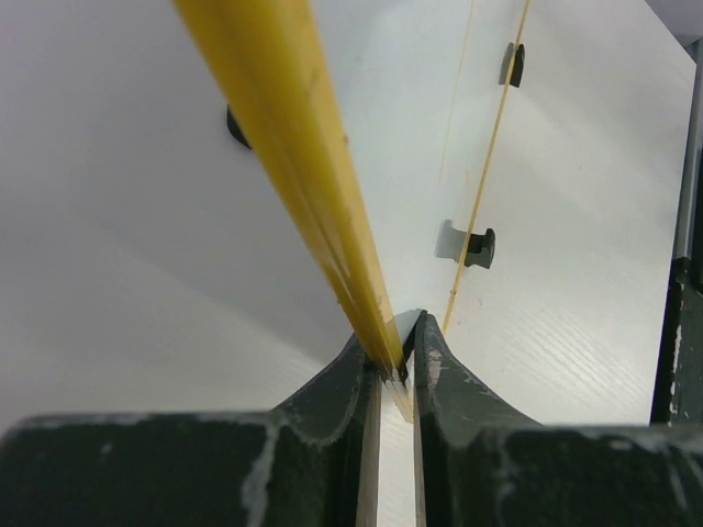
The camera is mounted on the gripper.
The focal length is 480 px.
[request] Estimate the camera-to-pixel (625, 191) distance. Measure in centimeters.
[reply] approx. 40.8 centimetres
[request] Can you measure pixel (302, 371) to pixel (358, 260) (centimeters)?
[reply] approx. 17.3 centimetres
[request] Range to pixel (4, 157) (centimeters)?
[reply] approx. 20.7 centimetres
